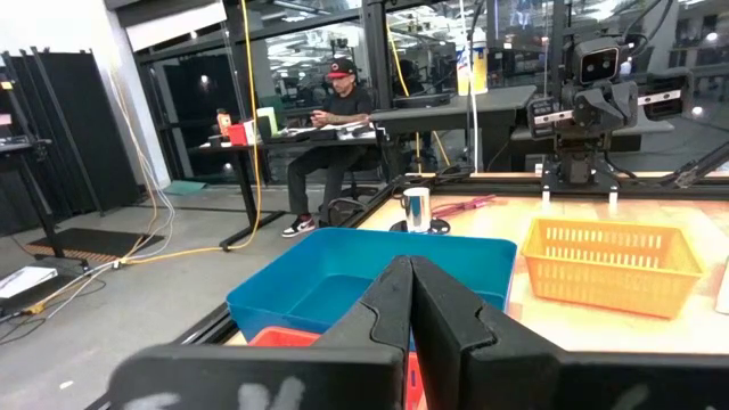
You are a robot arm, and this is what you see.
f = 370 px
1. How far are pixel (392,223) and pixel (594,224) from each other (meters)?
0.31 m
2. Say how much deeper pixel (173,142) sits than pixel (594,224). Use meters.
3.97 m
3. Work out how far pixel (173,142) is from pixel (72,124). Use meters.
0.97 m
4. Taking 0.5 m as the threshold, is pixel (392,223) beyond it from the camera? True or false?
True
